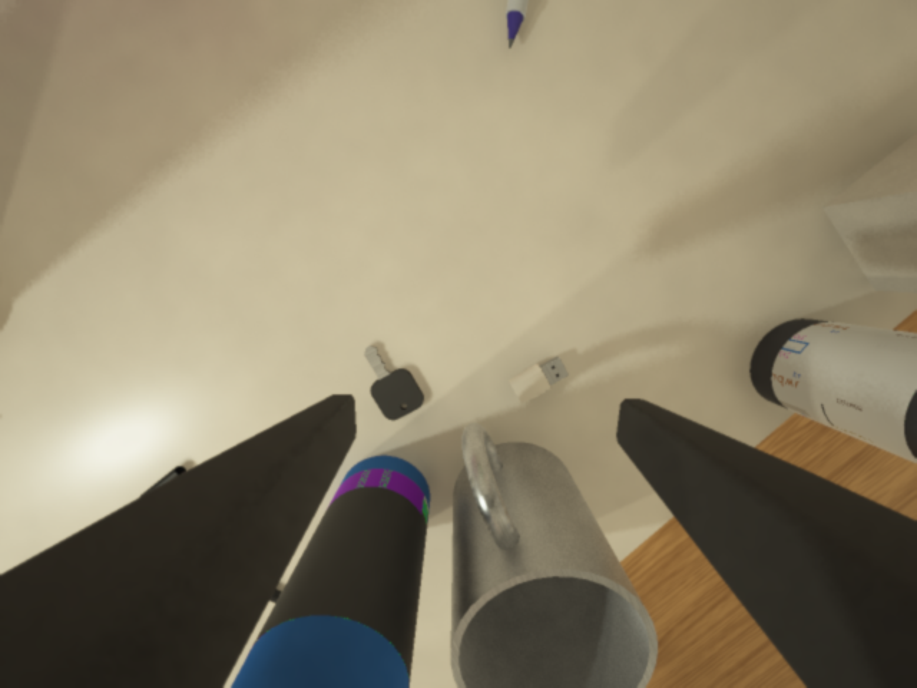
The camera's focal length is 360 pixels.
Along the tool's up/down axis, how far is the bottle at (x=351, y=589) from the gripper's pointing line?
Answer: down: 61 mm
How far above or below the gripper's pointing line does the mug sit in the in-hand camera?
Answer: down: 124 mm
How far are the gripper fingertips from the key?
Answer: 95 mm
